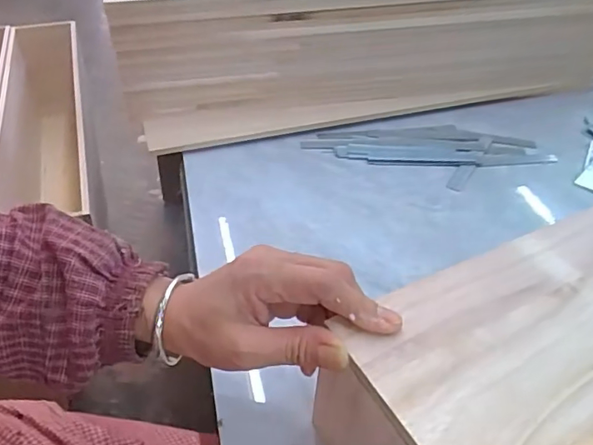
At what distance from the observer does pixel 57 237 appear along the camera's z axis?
0.299 m

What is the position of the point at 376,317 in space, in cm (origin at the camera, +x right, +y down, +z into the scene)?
(4.0, 4.9, 27.4)

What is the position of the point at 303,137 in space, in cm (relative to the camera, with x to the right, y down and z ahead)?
(0.6, -10.1, 61.1)

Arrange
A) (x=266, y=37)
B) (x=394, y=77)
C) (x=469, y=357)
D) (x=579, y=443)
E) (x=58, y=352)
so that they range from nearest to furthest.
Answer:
(x=579, y=443) → (x=469, y=357) → (x=58, y=352) → (x=266, y=37) → (x=394, y=77)

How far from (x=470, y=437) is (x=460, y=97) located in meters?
0.530

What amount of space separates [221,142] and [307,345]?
1.207 feet

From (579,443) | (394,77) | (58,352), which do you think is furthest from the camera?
(394,77)

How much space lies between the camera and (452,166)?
58.5cm

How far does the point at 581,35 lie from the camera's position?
2.231ft

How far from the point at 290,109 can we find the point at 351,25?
0.387 ft

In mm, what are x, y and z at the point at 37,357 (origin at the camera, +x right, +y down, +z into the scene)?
(-166, 87, 316)

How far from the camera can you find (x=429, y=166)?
1.913 ft

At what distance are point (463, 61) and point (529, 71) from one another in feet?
0.323

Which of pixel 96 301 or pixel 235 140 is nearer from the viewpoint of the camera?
pixel 96 301

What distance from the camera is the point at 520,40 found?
2.184 feet

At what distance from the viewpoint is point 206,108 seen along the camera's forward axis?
0.607m

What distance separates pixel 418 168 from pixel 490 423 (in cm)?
36.8

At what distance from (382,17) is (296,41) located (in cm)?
9.9

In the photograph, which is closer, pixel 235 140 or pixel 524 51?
pixel 235 140

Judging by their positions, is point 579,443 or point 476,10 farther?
point 476,10

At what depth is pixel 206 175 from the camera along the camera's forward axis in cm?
54.7

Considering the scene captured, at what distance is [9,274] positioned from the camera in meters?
0.293

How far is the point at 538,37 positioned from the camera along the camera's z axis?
0.669 m
